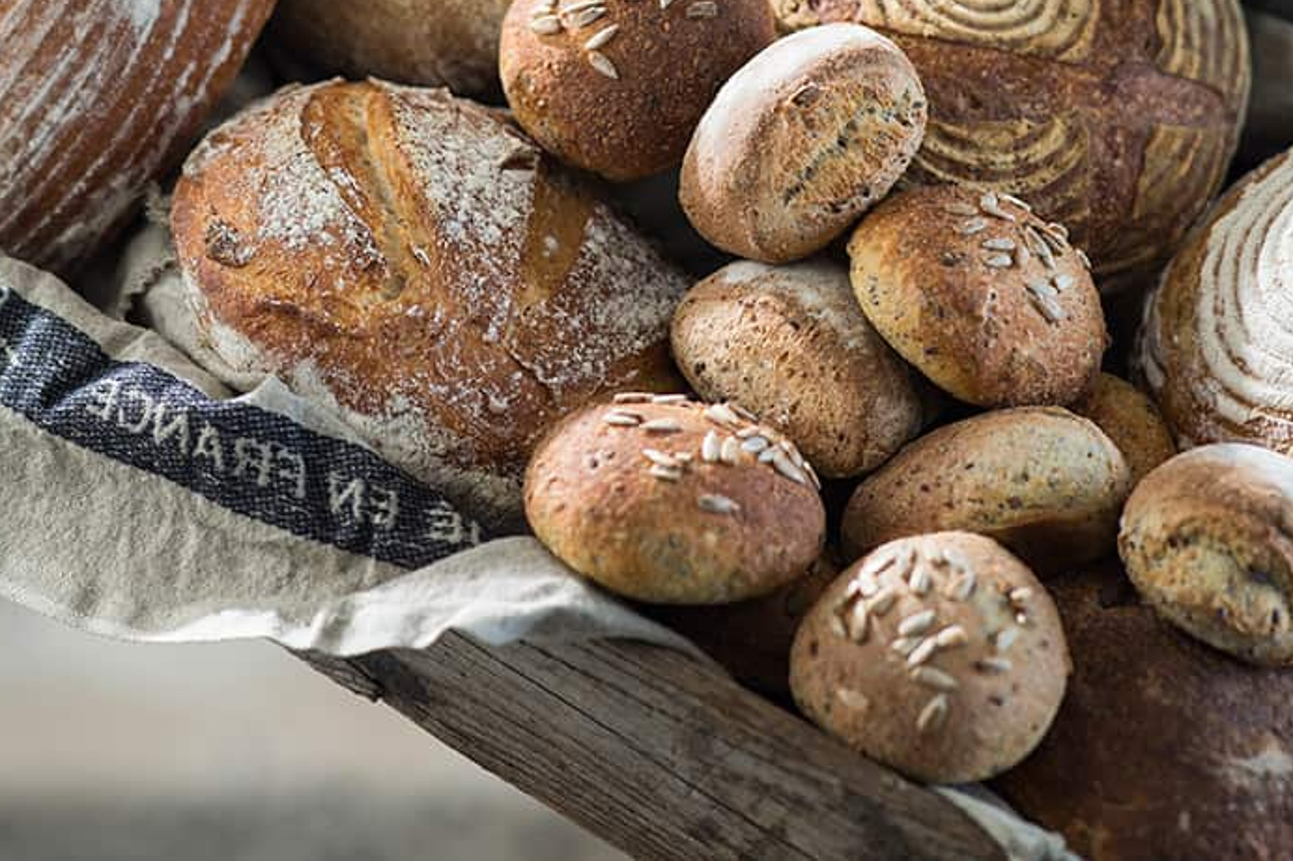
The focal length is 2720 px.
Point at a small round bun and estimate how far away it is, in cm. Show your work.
Position in the image: (675, 501)
Edges: (525, 477), (823, 525)
Size in the image = √((823 − 525)² + (525 − 477)²) = 302 px
Physical size ≈ 8.5 cm
Depth = focal length × physical size ÷ size in the image = 2720 × 8.5 ÷ 302 = 76.6 cm
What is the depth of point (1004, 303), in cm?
79.5
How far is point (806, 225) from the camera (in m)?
0.81
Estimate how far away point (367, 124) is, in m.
0.89
